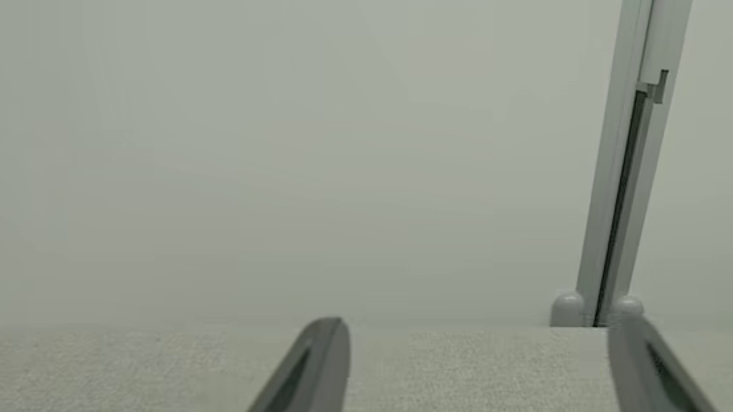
Can you see whether point (532, 346) or point (252, 106) is farther from the camera?
A. point (532, 346)
B. point (252, 106)

B.

What's the depth to point (450, 24)?
A. 633 millimetres
B. 391 millimetres

A.

distance camera point (728, 152)
A. 646 millimetres
B. 341 millimetres

A.

Camera distance of point (431, 1)?
A. 411 millimetres
B. 1469 millimetres
C. 629 millimetres
D. 961 millimetres

C.

Report the depth value at point (349, 295).
A. 1696 millimetres
B. 2602 millimetres
C. 720 millimetres
D. 1105 millimetres

C.

i need the depth for point (359, 169)
A. 318 millimetres
B. 678 millimetres

B.

